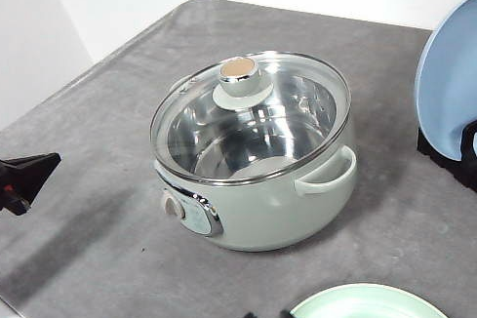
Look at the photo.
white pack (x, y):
not in view
